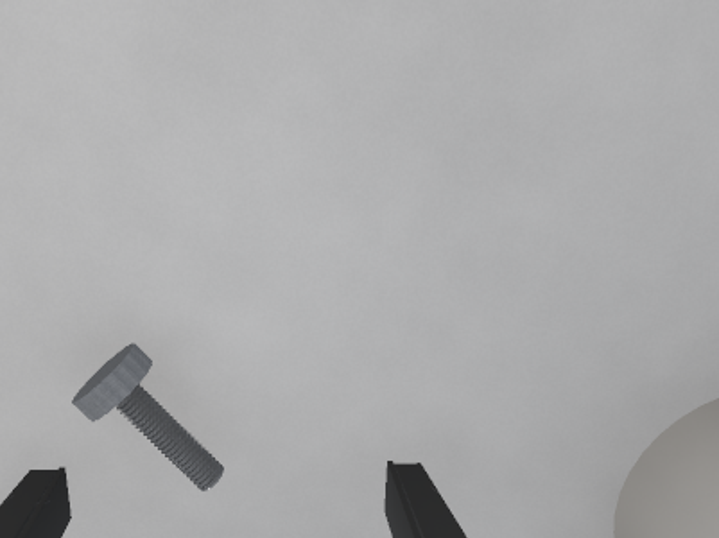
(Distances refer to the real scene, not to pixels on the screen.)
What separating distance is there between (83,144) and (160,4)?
34 millimetres

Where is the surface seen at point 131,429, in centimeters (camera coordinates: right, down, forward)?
(-5.9, 4.2, 14.1)

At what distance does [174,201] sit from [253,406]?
0.056m

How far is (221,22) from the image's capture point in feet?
0.399

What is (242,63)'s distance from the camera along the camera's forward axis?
0.124 meters

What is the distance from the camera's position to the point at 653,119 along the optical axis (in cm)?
14.3

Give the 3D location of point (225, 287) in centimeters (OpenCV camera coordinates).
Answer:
(-3.3, 0.5, 13.6)

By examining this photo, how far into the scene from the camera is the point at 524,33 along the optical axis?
13.3 centimetres

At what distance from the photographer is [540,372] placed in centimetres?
15.5

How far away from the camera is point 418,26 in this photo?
0.129 meters

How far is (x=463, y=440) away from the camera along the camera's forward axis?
0.157m

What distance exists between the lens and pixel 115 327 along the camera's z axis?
13.4cm

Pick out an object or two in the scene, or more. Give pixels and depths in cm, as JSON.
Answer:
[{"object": "bolt", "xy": [146, 415], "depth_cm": 12.7}]
